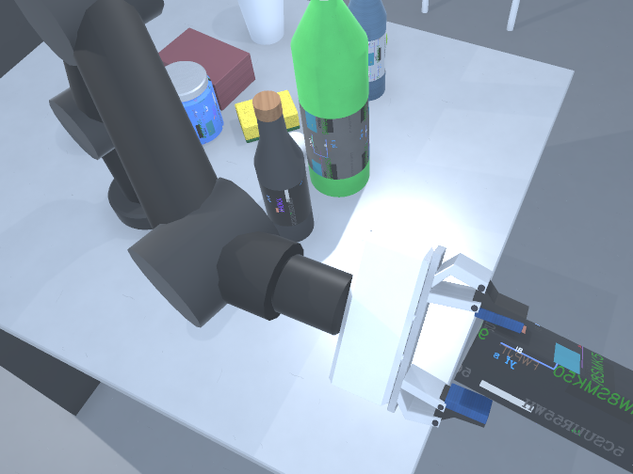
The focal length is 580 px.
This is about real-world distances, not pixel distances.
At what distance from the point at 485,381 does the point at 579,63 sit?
2.269m

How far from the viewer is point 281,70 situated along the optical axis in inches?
38.77

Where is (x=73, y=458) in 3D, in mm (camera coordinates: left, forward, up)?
(653, 1589, -596)

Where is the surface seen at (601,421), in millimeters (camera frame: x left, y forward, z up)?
(-178, 352, -116)

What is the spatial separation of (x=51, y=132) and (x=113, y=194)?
220 mm

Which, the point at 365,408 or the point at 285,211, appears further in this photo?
the point at 285,211

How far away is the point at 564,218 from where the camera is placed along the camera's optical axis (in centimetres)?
187.5

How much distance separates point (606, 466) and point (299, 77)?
133.9cm

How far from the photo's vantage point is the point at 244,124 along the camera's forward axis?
871mm

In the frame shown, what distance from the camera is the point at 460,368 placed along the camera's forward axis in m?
0.382

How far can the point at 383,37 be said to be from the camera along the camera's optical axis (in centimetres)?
84.1

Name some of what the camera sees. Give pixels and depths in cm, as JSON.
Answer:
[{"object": "bottle", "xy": [281, 170], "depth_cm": 66.7}, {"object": "box", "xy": [217, 62], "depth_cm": 92.3}]

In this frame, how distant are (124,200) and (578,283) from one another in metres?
1.433

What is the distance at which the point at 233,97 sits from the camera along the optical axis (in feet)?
3.107

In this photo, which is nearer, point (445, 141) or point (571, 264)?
point (445, 141)

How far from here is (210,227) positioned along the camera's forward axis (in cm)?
43.1

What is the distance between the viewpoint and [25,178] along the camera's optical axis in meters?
0.894

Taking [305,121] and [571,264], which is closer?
[305,121]
